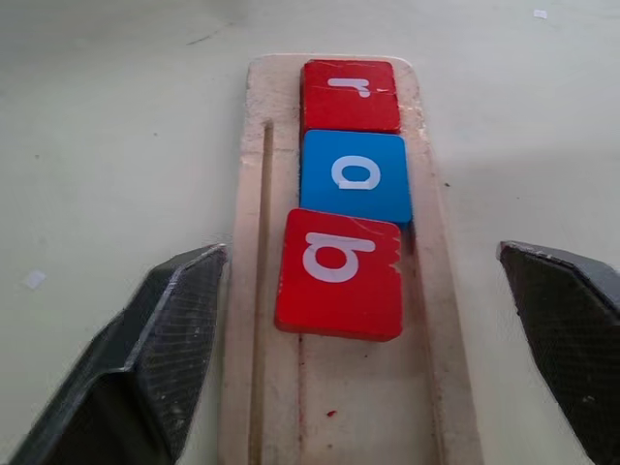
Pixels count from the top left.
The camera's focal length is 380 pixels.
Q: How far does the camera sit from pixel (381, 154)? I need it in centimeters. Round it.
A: Close to 12 centimeters.
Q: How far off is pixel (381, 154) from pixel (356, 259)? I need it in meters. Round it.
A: The distance is about 0.04 meters.
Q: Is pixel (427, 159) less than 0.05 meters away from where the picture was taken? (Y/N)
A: N
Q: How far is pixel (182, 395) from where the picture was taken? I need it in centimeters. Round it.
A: It's roughly 7 centimeters from the lens.
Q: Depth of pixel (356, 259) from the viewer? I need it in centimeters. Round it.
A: That's 10 centimeters.
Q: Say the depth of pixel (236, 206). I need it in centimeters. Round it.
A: Pixel (236, 206) sits about 11 centimeters away.
